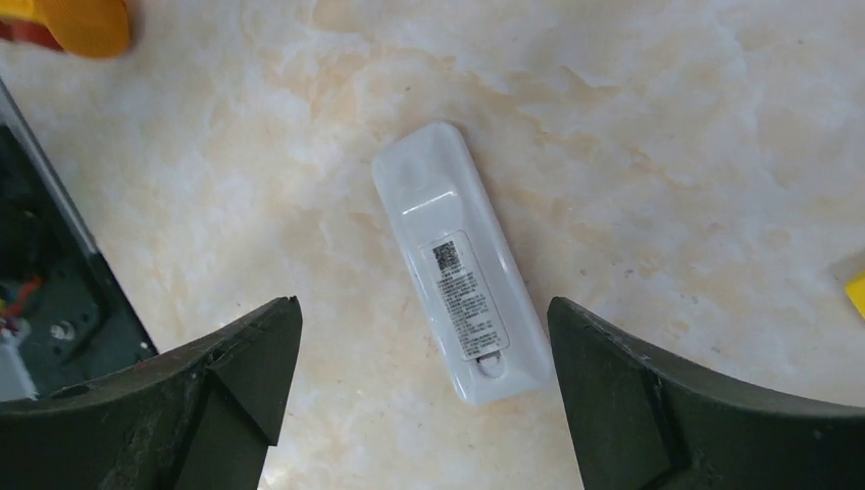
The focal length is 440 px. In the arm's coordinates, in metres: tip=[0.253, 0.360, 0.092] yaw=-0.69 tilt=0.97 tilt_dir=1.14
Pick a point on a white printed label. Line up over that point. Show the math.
White printed label: at (452, 259)
Going straight down, the gripper lands at: (464, 299)
Offset right in the image: about -0.006 m
Offset up in the image: about 0.018 m
Image right, in the arm's axes = (cos(yaw), sin(yaw)) = (cos(-0.69), sin(-0.69)) = (0.771, -0.637)
Image up, in the arm's axes = (-sin(yaw), cos(yaw)) = (0.637, 0.771)
Move = offset right * image right + offset up * image up = -0.006 * (0.771, -0.637) + 0.018 * (0.637, 0.771) = (0.007, 0.018) m
New position = tip + move = (0.253, 0.360) + (0.007, 0.018) = (0.260, 0.378) m
Distance to move = sqrt(0.007^2 + 0.018^2) = 0.019 m
Lined up to begin with (within 0.02 m)? 0.019 < 0.02, so yes
